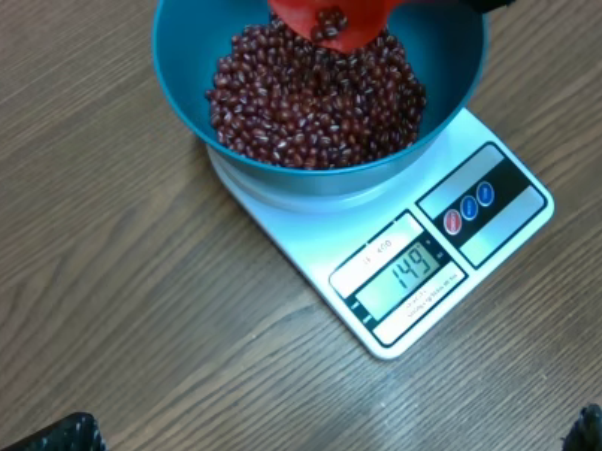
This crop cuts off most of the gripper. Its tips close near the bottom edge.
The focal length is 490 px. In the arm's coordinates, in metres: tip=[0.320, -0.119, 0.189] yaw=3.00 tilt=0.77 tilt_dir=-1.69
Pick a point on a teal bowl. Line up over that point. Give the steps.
Teal bowl: at (439, 29)
Going straight down, the gripper lands at: (345, 434)
Error right in the image ≈ 0.054 m
Error up in the image ≈ 0.225 m
Image right, in the arm's axes = (cos(yaw), sin(yaw)) = (cos(3.00), sin(3.00)) = (-0.990, 0.141)
Image up, in the arm's axes = (-sin(yaw), cos(yaw)) = (-0.141, -0.990)
Move = error right * image right + error up * image up = 0.054 * (-0.990, 0.141) + 0.225 * (-0.141, -0.990) = (-0.085, -0.215) m
Target = tip + move = (0.320, -0.119) + (-0.085, -0.215) = (0.235, -0.334) m
Distance to move = sqrt((-0.085)^2 + (-0.215)^2) = 0.231 m
Lined up already (within 0.02 m)? 0.231 >= 0.02, so no
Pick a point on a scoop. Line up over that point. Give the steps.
Scoop: at (366, 27)
Going straight down, the gripper lands at: (345, 434)
Error right in the image ≈ 0.010 m
Error up in the image ≈ 0.180 m
Image right, in the arm's axes = (cos(yaw), sin(yaw)) = (cos(3.00), sin(3.00)) = (-0.990, 0.141)
Image up, in the arm's axes = (-sin(yaw), cos(yaw)) = (-0.141, -0.990)
Move = error right * image right + error up * image up = 0.010 * (-0.990, 0.141) + 0.180 * (-0.141, -0.990) = (-0.035, -0.177) m
Target = tip + move = (0.320, -0.119) + (-0.035, -0.177) = (0.285, -0.296) m
Distance to move = sqrt((-0.035)^2 + (-0.177)^2) = 0.180 m
Lined up already (within 0.02 m)? 0.180 >= 0.02, so no
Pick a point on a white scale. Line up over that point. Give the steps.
White scale: at (396, 245)
Going straight down, the gripper lands at: (345, 434)
Error right in the image ≈ 0.030 m
Error up in the image ≈ 0.109 m
Image right, in the arm's axes = (cos(yaw), sin(yaw)) = (cos(3.00), sin(3.00)) = (-0.990, 0.141)
Image up, in the arm's axes = (-sin(yaw), cos(yaw)) = (-0.141, -0.990)
Move = error right * image right + error up * image up = 0.030 * (-0.990, 0.141) + 0.109 * (-0.141, -0.990) = (-0.045, -0.104) m
Target = tip + move = (0.320, -0.119) + (-0.045, -0.104) = (0.275, -0.223) m
Distance to move = sqrt((-0.045)^2 + (-0.104)^2) = 0.113 m
Lined up already (within 0.02 m)? 0.113 >= 0.02, so no
